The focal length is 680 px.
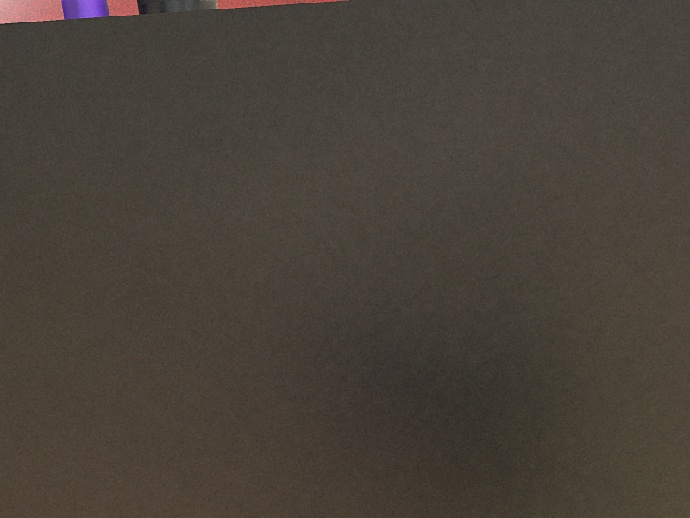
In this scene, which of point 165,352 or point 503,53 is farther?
point 165,352

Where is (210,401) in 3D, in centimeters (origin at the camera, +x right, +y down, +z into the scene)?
(-8.0, 8.4, 40.1)

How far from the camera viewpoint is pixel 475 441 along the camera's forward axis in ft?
1.33

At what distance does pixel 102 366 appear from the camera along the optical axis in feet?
1.30

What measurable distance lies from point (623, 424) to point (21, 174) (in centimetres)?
37.1

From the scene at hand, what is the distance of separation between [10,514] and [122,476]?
2.98 inches

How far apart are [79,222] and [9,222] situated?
3.9 centimetres

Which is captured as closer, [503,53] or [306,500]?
[503,53]

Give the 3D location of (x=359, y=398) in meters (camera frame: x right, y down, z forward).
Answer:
(0.008, 0.082, 0.400)

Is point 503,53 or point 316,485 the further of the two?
point 316,485

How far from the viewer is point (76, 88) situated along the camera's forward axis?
357 mm

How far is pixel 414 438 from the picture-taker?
0.41m

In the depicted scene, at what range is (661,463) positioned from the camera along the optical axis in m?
0.41

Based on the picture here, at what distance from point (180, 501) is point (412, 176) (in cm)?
24.2

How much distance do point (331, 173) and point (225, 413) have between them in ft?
0.51

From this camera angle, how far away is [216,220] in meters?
0.37

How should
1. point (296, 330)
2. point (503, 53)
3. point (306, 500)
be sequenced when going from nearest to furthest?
point (503, 53)
point (296, 330)
point (306, 500)

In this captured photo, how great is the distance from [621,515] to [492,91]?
10.60 inches

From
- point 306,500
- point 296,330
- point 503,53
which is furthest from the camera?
point 306,500

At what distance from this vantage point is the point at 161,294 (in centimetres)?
38.5

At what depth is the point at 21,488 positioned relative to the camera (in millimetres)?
415

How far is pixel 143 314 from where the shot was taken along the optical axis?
388 mm

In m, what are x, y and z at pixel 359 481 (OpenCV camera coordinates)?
(0.009, 0.135, 0.413)
